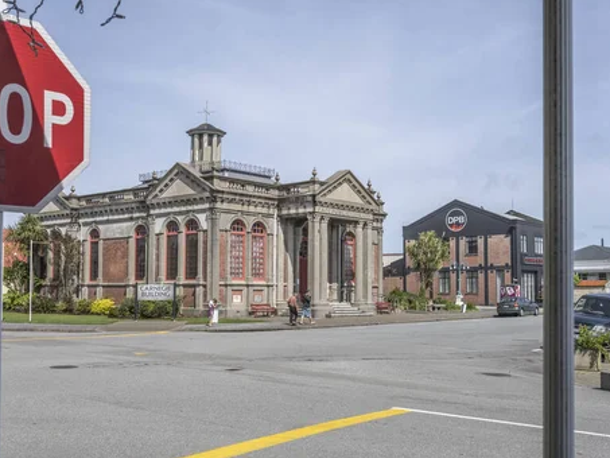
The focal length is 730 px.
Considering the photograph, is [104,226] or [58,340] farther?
[104,226]

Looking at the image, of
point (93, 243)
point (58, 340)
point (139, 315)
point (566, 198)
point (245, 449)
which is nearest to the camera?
point (566, 198)

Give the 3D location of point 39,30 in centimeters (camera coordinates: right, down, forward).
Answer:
(-94, -70, 256)

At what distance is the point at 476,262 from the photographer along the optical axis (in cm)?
6932

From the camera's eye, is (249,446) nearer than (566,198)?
No

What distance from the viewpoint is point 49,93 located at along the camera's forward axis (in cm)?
253

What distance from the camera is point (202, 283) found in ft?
123

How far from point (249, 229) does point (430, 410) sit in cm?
2923

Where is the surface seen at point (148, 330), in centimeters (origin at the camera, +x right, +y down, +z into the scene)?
(-636, 414, 2944)

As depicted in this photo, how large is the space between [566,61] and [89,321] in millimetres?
34267

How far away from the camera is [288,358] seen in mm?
17037

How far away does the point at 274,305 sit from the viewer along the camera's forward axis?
3953cm

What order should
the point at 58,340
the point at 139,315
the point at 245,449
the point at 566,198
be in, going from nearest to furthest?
the point at 566,198 → the point at 245,449 → the point at 58,340 → the point at 139,315

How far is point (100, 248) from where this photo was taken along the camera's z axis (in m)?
43.7

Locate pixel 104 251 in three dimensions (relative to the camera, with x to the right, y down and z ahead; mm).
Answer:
(-12063, 1337, 43447)

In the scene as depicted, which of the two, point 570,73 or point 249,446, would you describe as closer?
point 570,73

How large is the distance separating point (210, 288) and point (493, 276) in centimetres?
3803

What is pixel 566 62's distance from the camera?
2.54 m

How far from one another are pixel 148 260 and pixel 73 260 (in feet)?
24.0

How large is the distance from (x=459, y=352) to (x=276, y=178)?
22.3 metres

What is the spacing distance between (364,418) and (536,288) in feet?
204

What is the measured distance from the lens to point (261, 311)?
38.2 m

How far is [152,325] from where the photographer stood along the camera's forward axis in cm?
3226
